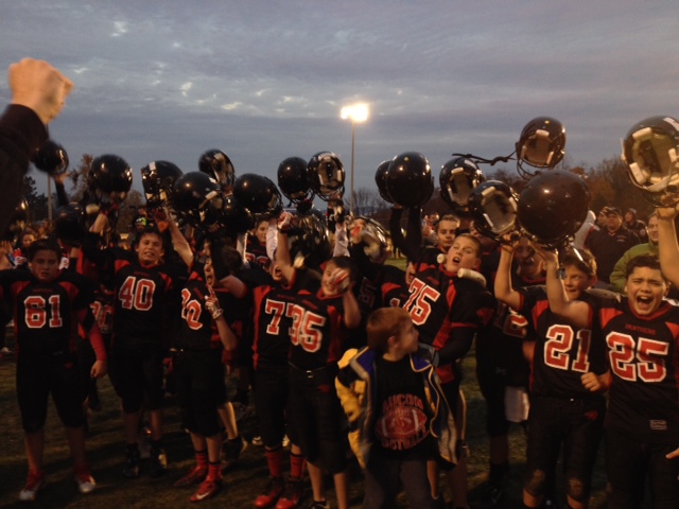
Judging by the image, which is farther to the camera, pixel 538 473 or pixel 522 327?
pixel 522 327

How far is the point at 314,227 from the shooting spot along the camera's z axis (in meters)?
5.05

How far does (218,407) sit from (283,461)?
90 cm

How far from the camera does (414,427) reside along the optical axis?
3.62 metres

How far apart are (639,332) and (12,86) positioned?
353 cm

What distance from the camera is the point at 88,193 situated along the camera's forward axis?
5.82m

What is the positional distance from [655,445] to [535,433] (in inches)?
29.4

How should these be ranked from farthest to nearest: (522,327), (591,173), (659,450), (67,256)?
1. (591,173)
2. (67,256)
3. (522,327)
4. (659,450)

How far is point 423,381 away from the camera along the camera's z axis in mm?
3646

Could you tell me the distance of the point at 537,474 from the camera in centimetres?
394

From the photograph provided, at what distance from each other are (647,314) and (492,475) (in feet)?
6.58

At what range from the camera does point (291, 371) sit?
185 inches

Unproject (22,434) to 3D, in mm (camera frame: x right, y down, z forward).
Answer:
(-3534, 2007, 6449)

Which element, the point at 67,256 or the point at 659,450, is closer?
the point at 659,450

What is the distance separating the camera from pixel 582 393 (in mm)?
3859

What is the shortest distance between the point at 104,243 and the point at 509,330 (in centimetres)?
415

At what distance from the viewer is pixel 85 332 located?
5293 mm

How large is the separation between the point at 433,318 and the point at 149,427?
364 centimetres

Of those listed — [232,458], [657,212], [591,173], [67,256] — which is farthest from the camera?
[591,173]

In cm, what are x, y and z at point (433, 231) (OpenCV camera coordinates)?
(121, -29, 744)

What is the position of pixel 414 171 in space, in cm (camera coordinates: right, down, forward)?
(67, -75, 519)

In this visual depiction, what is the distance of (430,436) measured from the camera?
144 inches

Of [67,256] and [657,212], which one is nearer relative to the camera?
[657,212]
